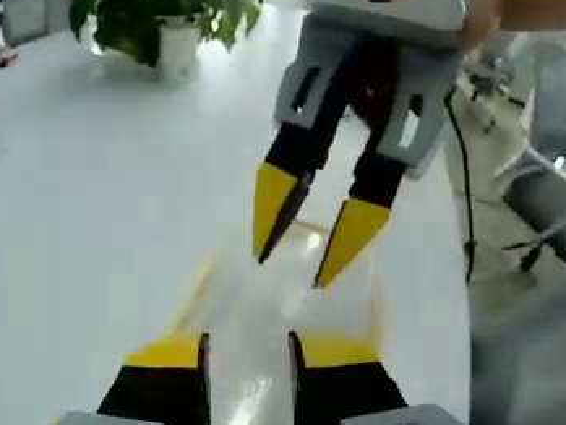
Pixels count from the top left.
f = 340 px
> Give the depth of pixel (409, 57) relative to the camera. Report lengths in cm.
14.7 cm
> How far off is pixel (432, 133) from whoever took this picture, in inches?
5.6 in
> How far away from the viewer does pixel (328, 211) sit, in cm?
37.7 cm
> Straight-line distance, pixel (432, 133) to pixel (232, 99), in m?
0.476 m
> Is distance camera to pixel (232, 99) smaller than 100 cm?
yes
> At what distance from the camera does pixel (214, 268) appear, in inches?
11.6 in
